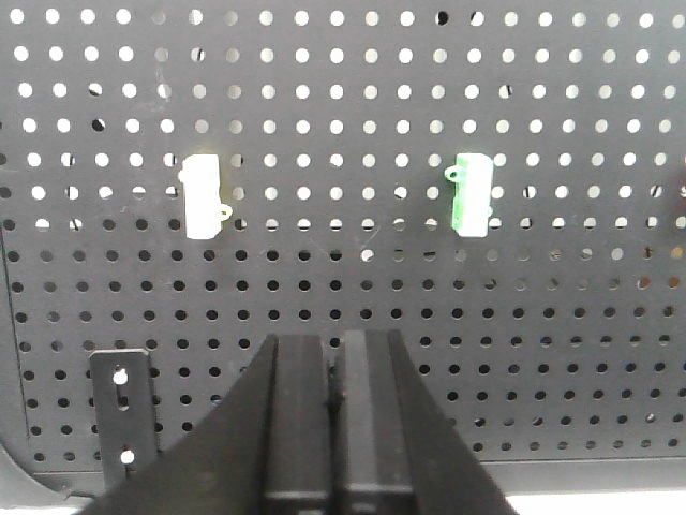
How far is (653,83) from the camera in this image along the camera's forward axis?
256 millimetres

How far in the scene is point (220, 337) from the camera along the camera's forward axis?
27.2 cm

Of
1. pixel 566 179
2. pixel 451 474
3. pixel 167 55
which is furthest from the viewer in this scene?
pixel 566 179

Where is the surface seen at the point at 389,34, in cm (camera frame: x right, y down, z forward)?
(2.6, -9.2, 24.4)

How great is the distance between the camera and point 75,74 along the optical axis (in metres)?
0.241

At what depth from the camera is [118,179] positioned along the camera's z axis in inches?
9.95

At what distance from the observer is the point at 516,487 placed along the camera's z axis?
30.2cm

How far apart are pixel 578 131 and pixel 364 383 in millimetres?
215

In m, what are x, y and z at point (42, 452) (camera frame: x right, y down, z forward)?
(-0.154, 0.115, 0.282)

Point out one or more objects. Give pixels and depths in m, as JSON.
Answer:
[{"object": "green switch", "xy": [470, 194], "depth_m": 0.245}, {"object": "white switch", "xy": [200, 194], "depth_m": 0.241}]

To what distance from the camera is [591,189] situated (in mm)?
265

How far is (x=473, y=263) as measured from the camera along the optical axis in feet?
0.888

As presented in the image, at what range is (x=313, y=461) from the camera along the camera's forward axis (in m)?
0.076

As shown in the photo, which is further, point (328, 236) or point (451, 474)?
point (328, 236)

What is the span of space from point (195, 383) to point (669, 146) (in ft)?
0.874

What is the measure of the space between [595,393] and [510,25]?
19.9cm

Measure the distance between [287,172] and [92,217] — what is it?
9.6cm

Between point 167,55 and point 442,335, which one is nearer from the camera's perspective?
point 167,55
